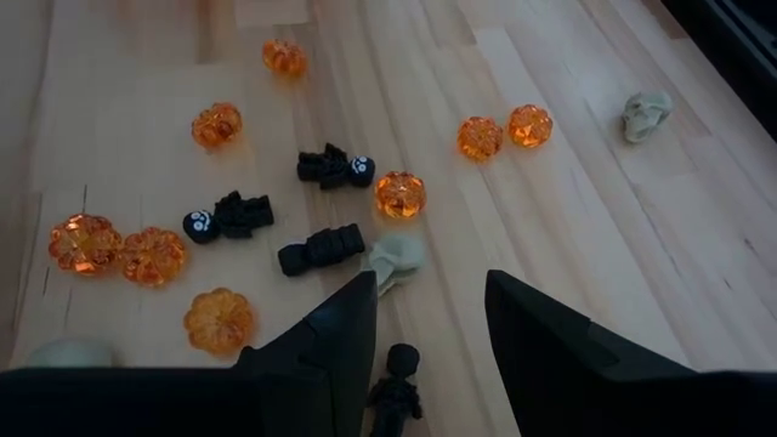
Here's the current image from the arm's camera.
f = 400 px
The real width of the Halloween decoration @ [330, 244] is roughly 1.4 cm.
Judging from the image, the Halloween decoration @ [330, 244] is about 3.4 cm long.
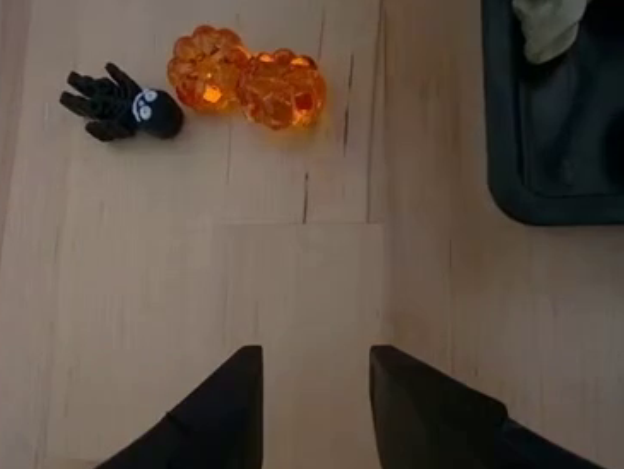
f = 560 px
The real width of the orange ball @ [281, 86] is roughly 2.3 cm.
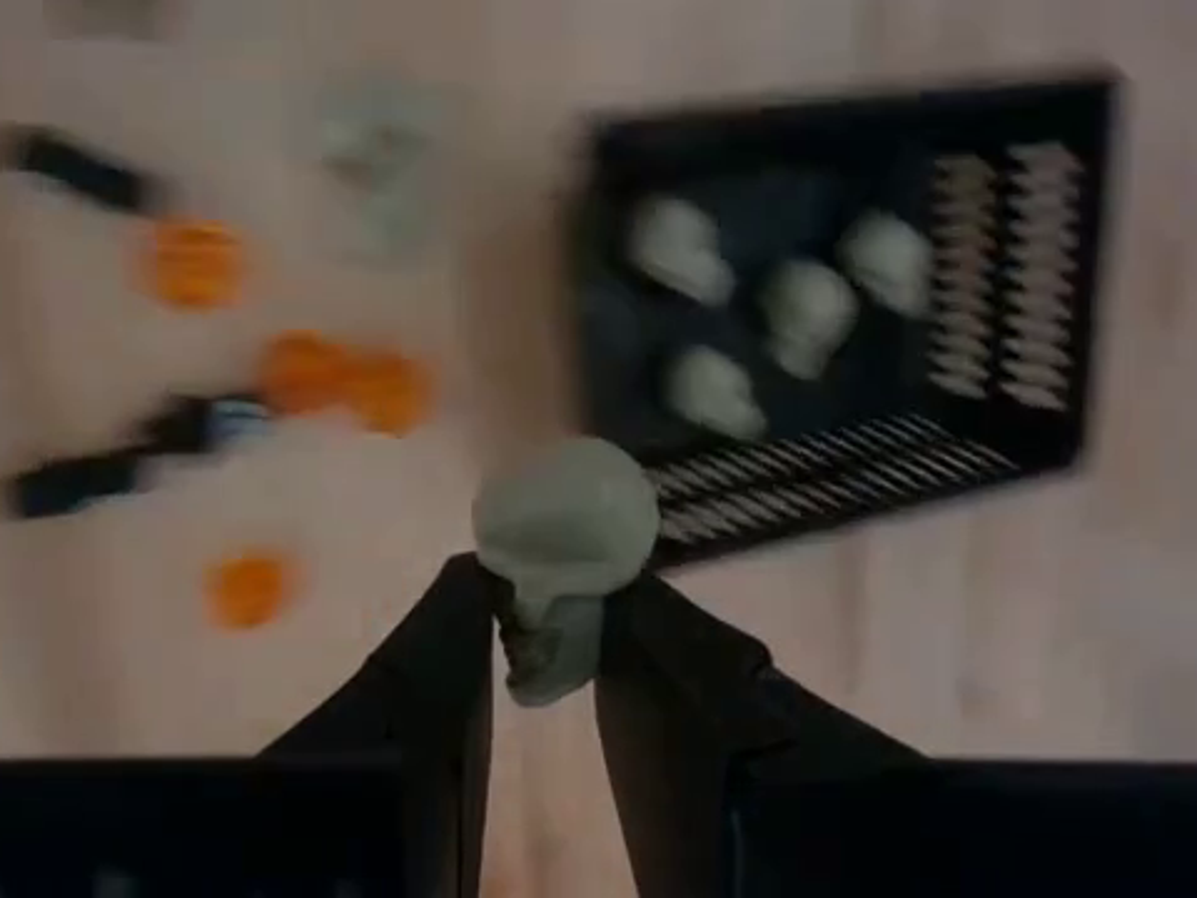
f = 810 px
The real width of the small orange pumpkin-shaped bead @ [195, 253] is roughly 2.4 cm.
